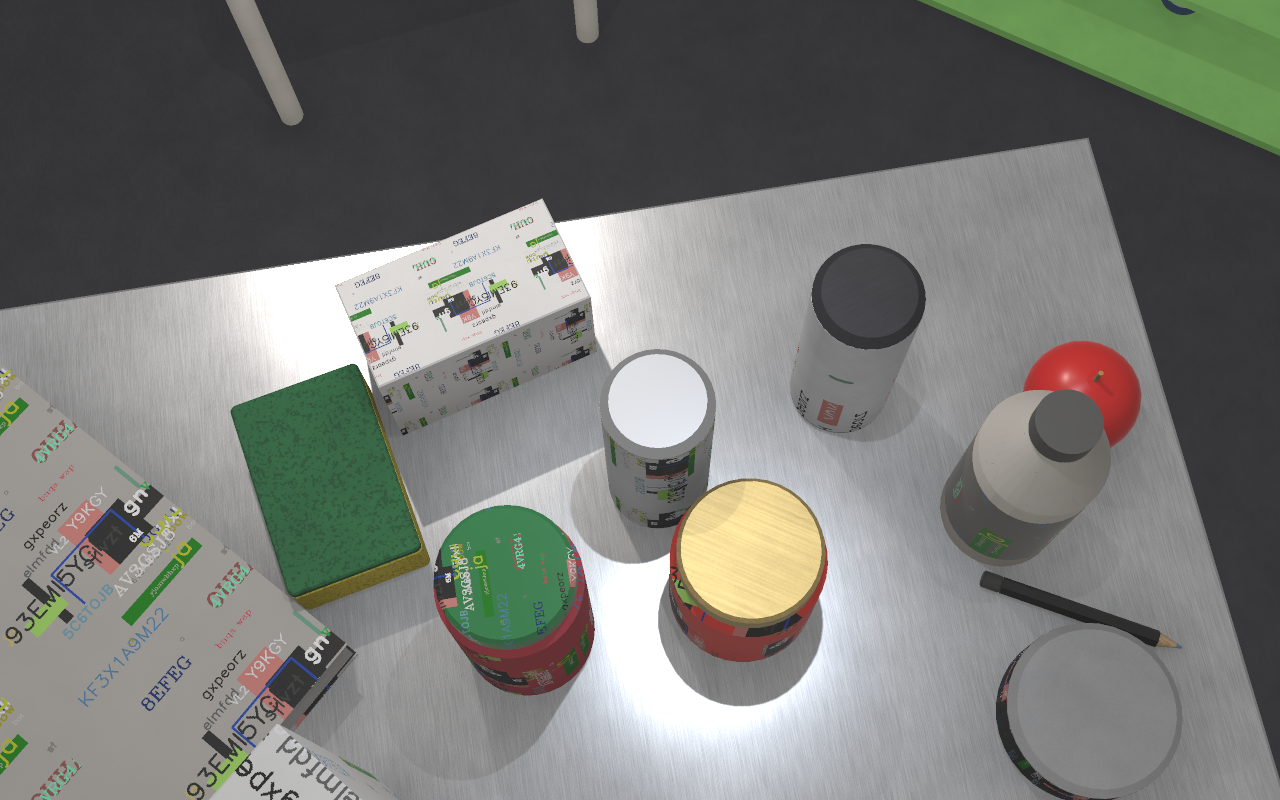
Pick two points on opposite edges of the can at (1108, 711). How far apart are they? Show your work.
Physical span ≈ 8.8 cm
Edge pixels: (996, 711), (1181, 711)
Apparent span = 1181 - 996 = 185 px
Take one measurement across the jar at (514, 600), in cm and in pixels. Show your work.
Physical span ≈ 6.7 cm
Edge pixels: (455, 640), (580, 557)
Apparent span = √((580 - 455)² + (640 - 557)²) = 150 px
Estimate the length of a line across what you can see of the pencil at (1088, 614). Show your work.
Physical span ≈ 10.7 cm
Edge pixels: (981, 577), (1182, 647)
Apparent span = √((1182 - 981)² + (647 - 577)²) = 213 px
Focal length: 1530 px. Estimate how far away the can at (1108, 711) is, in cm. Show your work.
Depth = focal length × physical span / apparent span = 1530 × 8.8 / 185 = 72.8 cm
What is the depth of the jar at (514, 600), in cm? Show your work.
Depth = focal length × physical span / apparent span = 1530 × 6.7 / 150 = 68.3 cm
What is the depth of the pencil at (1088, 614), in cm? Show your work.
Depth = focal length × physical span / apparent span = 1530 × 10.7 / 213 = 76.9 cm
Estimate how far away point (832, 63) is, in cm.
189.8
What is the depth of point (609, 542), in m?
0.809
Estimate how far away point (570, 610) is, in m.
0.675
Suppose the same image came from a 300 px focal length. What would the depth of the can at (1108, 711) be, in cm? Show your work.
Depth = focal length × physical span / apparent span = 300 × 8.8 / 185 = 14.3 cm
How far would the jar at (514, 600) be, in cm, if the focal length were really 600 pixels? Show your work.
Depth = focal length × physical span / apparent span = 600 × 6.7 / 150 = 26.8 cm
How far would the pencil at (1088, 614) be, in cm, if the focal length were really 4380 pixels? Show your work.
Depth = focal length × physical span / apparent span = 4380 × 10.7 / 213 = 220.0 cm
